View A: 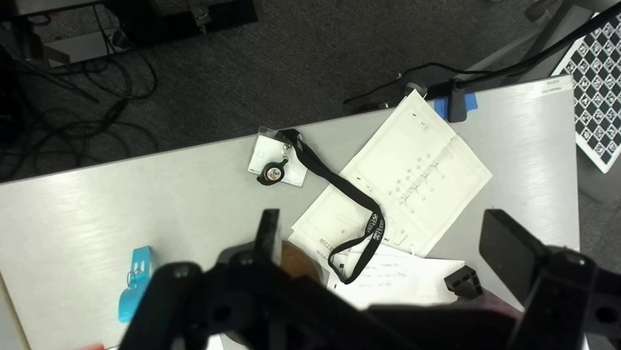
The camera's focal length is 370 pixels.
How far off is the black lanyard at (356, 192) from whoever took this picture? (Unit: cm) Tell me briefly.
About 56.7 centimetres from the camera.
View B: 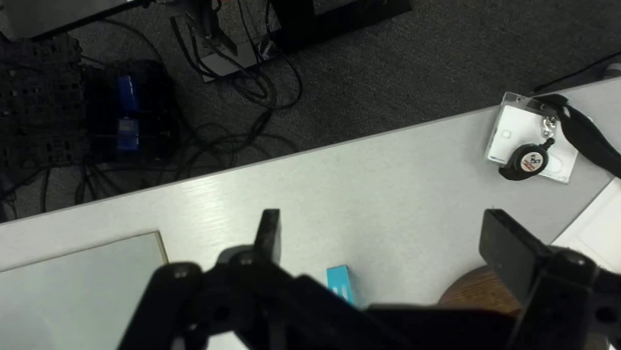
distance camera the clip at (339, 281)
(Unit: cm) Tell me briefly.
Approximately 37.3 centimetres.
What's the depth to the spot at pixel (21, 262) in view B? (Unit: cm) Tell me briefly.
Around 41.2 centimetres.
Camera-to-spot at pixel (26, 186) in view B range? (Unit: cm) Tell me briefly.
Estimated at 119.9 centimetres.
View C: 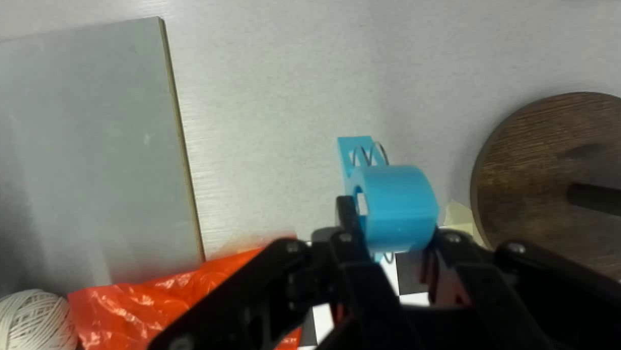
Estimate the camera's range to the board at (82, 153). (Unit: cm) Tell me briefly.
33.7 centimetres, roughly.
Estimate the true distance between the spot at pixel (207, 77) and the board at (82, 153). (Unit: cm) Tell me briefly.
Approximately 13.4 centimetres.
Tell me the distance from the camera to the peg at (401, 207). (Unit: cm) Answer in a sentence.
The depth is 13.1 centimetres.
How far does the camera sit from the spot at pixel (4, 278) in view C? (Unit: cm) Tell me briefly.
About 34.9 centimetres from the camera.
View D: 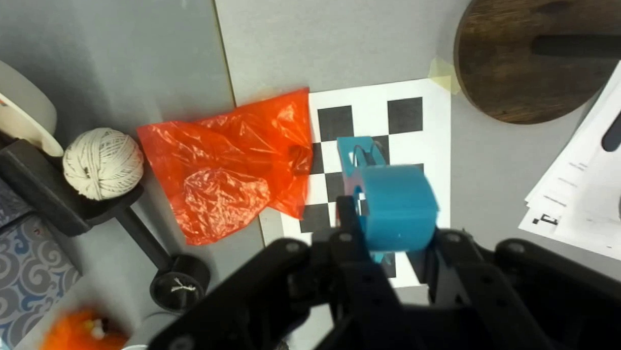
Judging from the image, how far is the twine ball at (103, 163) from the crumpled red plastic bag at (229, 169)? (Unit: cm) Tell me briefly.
Roughly 13.1 centimetres.
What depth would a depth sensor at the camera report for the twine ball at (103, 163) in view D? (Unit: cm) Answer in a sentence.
It's about 38.9 centimetres away.
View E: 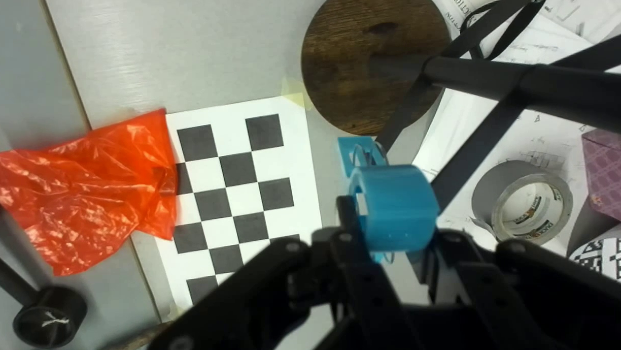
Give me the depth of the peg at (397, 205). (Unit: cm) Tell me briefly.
13.3 centimetres from the camera.
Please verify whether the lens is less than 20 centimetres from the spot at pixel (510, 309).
Yes
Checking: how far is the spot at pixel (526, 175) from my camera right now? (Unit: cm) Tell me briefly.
Looks like 44.0 centimetres.
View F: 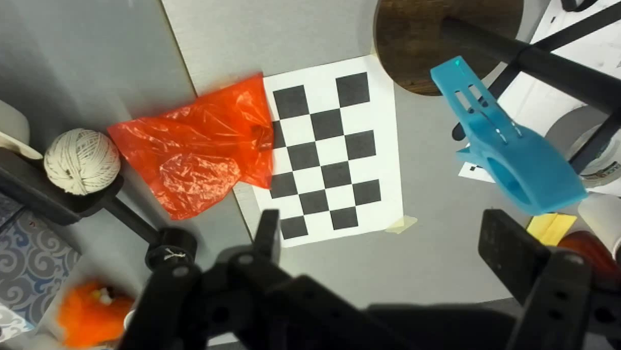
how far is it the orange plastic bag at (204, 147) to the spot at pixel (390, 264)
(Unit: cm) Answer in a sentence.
It comes to 36.6 centimetres.
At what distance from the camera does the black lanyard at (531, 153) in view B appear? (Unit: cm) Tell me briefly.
Roughly 34.6 centimetres.
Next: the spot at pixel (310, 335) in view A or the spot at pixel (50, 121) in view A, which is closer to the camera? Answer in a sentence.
The spot at pixel (310, 335) in view A is closer.
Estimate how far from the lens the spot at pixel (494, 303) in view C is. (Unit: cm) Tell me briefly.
Roughly 8.9 centimetres.
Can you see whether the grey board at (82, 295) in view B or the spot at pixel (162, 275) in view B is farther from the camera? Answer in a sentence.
The grey board at (82, 295) in view B sits farther back.
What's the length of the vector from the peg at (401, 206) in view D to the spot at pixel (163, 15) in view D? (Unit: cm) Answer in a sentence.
I'd say 37.8 centimetres.
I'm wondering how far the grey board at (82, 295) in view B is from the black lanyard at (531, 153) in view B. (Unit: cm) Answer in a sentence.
It comes to 48.5 centimetres.
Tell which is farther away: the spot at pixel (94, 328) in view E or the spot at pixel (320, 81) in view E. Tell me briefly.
Looks like the spot at pixel (94, 328) in view E.
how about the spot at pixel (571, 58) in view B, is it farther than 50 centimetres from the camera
Yes
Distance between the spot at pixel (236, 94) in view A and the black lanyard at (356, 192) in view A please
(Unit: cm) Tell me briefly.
Approximately 79.4 centimetres.
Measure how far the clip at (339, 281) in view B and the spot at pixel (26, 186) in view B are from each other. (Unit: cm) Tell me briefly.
~125.9 centimetres
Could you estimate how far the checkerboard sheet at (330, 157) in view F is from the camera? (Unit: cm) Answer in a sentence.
I'd say 52.2 centimetres.
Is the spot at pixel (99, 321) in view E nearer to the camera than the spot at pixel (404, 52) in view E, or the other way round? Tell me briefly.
Going with the spot at pixel (404, 52) in view E.
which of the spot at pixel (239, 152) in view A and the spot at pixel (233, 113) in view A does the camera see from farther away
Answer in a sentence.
The spot at pixel (233, 113) in view A is the more distant one.
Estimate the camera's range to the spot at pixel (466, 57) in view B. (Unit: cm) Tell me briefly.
Maybe 106.9 centimetres.
